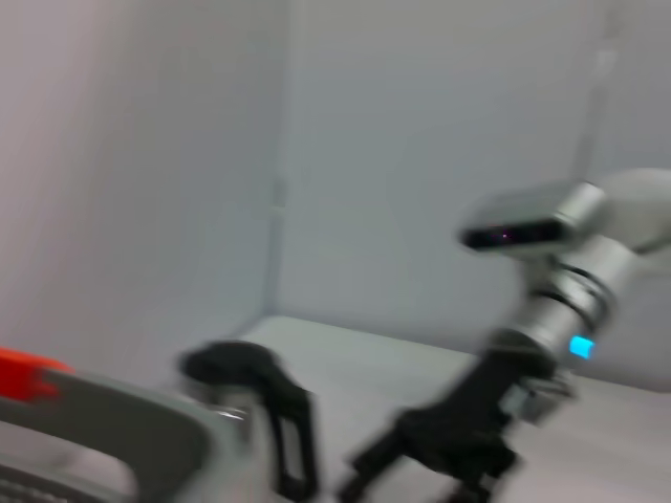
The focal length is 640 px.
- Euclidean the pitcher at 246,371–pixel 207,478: 25.0 cm.
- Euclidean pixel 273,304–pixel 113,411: 61.9 cm.
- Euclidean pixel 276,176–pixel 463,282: 29.0 cm.
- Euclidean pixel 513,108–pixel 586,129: 8.7 cm.
